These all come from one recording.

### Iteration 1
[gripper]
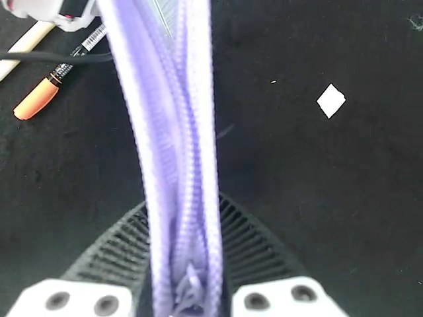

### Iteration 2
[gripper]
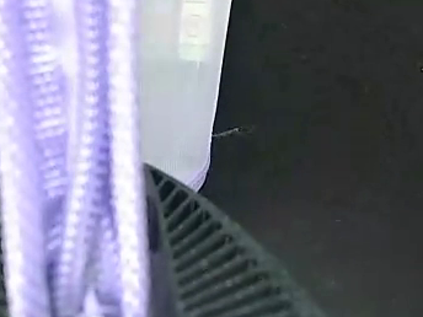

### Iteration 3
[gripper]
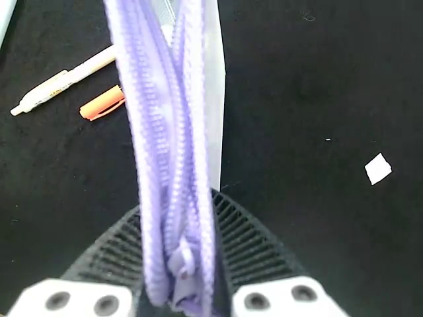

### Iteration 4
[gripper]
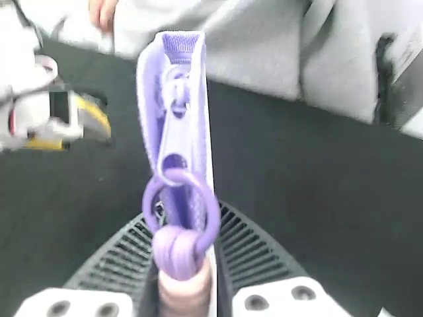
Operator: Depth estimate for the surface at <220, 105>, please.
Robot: about 42.6 cm
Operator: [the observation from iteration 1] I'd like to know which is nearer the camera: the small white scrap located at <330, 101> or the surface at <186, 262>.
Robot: the surface at <186, 262>
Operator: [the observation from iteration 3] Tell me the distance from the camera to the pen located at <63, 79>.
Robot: about 26.2 cm
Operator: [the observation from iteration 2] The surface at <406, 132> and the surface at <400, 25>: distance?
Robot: about 5.3 cm
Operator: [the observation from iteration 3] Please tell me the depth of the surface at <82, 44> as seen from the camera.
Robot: about 26.7 cm
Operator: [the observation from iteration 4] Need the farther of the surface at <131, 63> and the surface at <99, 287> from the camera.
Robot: the surface at <131, 63>
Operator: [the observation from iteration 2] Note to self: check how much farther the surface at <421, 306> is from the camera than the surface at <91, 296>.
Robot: about 20.4 cm
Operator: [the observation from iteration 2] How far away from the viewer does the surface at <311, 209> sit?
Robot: about 28.9 cm
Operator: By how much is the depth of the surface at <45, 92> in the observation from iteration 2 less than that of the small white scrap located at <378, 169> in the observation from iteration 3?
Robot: 18.7 cm
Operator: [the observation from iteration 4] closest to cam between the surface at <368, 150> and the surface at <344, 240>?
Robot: the surface at <344, 240>
